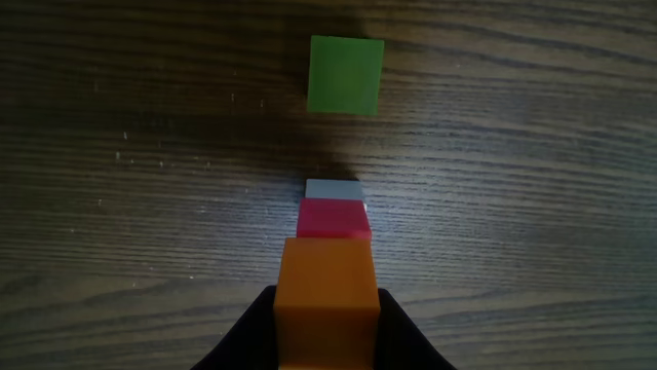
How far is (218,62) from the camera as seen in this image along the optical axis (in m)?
0.141

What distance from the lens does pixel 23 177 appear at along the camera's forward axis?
15.9 centimetres

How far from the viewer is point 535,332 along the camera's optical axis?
0.198m

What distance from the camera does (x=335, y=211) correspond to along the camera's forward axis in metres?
0.129

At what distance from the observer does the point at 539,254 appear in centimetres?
17.8

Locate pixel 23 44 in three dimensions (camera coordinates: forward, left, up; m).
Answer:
(0.138, 0.124, 0.059)

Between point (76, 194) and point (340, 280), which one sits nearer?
point (340, 280)

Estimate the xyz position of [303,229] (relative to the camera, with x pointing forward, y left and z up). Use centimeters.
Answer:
(11.8, 0.6, -1.5)

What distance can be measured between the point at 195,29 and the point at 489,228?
6.61 inches

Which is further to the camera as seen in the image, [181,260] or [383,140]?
[181,260]

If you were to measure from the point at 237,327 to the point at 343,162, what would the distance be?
9.9 cm

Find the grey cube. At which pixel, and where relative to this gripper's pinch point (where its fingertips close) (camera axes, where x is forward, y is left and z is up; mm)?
(336, 189), offset (57, -7, 34)

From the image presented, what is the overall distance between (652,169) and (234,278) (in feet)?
0.716

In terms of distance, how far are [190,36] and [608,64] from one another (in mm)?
180

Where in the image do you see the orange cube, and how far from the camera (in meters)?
(325, 276), 0.088 meters

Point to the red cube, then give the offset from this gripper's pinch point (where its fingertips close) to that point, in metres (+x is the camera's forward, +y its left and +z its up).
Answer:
[333, 218], offset (0.028, -0.004, 0.024)

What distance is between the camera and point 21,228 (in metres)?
0.169

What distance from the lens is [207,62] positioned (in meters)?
0.141

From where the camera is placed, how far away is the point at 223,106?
148 millimetres

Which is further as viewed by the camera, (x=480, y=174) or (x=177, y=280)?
(x=177, y=280)

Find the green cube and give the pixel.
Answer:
[345,75]
